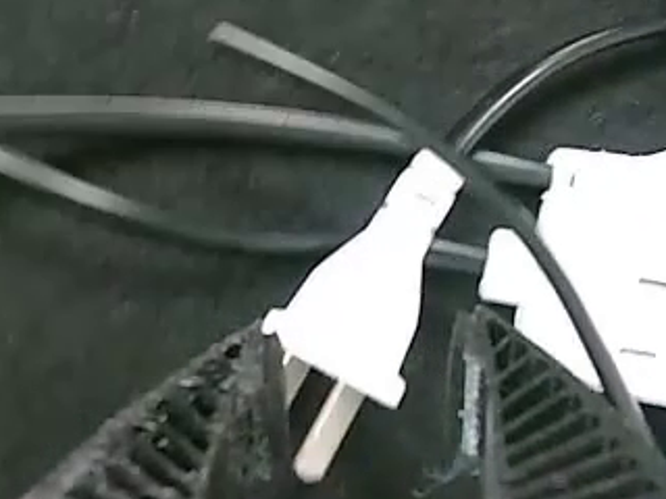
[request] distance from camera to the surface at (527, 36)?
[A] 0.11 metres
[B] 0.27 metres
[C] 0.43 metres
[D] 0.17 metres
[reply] [D]
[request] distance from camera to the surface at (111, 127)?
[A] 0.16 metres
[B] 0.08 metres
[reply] [A]
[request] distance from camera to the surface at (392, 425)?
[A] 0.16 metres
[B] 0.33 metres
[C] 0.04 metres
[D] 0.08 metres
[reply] [A]
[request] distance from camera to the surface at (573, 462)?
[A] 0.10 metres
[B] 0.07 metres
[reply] [A]
